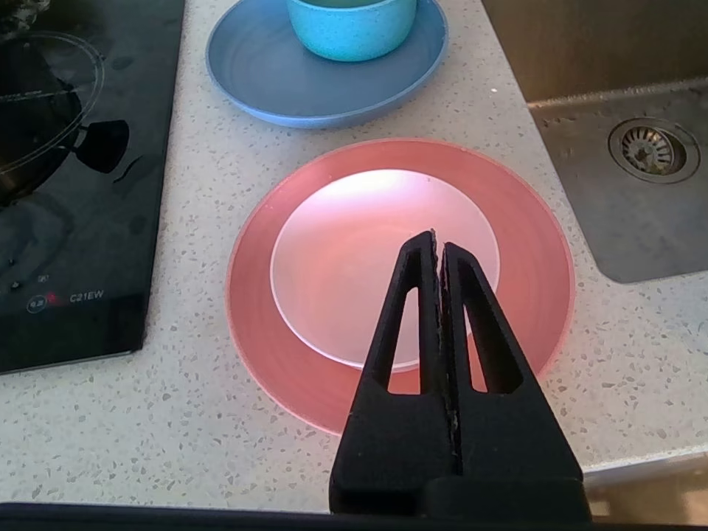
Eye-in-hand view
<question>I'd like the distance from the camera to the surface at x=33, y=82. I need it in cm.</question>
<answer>42.6 centimeters or so.</answer>
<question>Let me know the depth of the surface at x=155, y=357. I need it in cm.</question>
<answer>Around 28.7 centimeters.</answer>
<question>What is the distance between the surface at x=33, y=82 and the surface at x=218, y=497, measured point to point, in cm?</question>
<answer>Somewhere around 38.6 centimeters.</answer>
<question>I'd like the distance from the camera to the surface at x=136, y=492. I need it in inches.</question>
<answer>Roughly 9.9 inches from the viewpoint.</answer>
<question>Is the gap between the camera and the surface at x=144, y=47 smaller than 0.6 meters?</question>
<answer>Yes.</answer>
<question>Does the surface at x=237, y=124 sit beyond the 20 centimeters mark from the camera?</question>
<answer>Yes.</answer>
